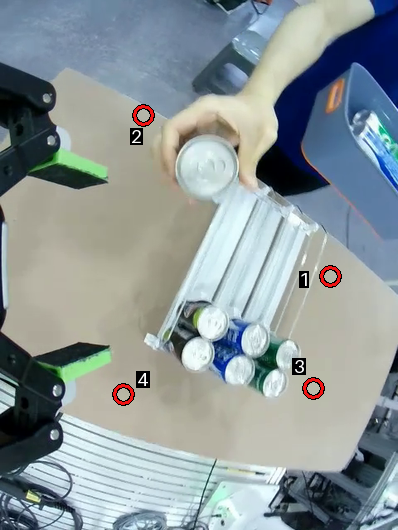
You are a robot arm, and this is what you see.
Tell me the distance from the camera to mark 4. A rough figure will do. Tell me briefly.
Depth: 20 inches.
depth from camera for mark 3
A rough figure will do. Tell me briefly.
Somewhere near 26 inches.
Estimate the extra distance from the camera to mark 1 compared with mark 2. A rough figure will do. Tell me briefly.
Estimated 6 inches.
